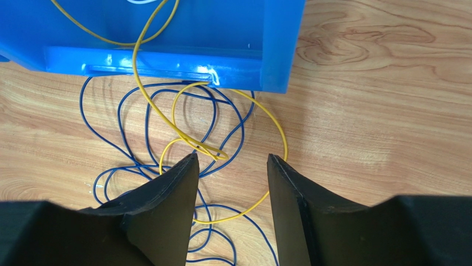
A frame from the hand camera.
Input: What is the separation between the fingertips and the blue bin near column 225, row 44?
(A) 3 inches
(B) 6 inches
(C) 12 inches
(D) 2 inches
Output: (A)
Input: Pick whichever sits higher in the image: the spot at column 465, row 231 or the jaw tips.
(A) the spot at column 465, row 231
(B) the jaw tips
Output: (B)
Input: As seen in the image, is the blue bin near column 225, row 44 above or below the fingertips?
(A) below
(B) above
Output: (B)
